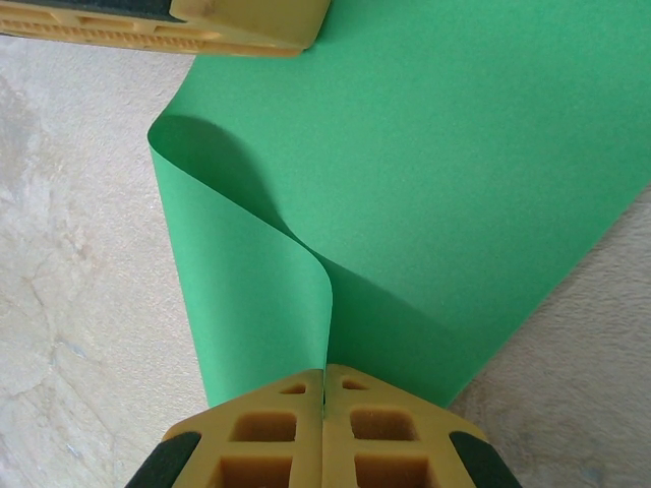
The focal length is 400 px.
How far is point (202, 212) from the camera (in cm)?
10.7
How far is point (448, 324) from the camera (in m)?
0.079
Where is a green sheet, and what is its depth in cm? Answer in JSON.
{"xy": [412, 177], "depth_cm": 7.9}
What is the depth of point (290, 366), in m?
0.100
